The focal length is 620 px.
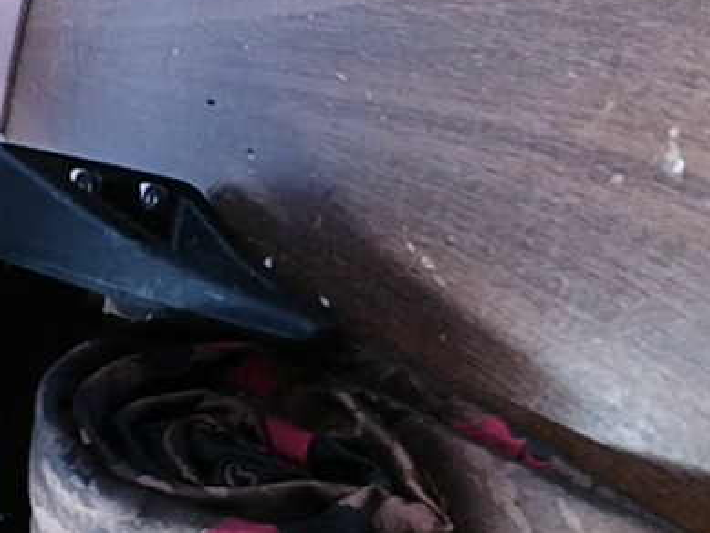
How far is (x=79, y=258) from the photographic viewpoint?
4.25 inches

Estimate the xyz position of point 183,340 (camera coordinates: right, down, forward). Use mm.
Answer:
(-32, 14, 112)

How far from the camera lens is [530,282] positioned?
0.09 meters

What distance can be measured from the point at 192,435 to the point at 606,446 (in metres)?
0.06

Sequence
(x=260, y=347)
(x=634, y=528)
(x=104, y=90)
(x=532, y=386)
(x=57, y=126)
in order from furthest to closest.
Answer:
(x=57, y=126) > (x=104, y=90) > (x=260, y=347) > (x=532, y=386) > (x=634, y=528)

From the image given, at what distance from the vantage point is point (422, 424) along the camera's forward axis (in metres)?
0.09

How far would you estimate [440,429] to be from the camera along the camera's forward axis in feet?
0.30

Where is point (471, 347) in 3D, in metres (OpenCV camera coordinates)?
(0.019, 0.013, 0.098)

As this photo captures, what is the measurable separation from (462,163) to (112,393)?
0.07 m

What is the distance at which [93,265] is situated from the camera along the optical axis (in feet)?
0.35

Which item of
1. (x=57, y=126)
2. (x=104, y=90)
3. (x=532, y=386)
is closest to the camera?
(x=532, y=386)

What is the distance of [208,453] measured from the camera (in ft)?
0.30

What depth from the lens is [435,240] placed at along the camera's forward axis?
0.10 meters

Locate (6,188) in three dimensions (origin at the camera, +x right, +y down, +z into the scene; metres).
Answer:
(-0.069, -0.016, 0.109)

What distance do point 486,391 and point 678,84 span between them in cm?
5.4

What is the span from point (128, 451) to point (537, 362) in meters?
0.06

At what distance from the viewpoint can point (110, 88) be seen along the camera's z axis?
0.769 feet

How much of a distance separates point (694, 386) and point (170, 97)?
16.9cm

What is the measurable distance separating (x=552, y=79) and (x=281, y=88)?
0.233ft

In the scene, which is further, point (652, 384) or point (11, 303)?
point (11, 303)

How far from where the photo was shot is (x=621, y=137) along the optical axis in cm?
7.9

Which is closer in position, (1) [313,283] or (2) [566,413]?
(2) [566,413]

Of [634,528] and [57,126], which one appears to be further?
[57,126]
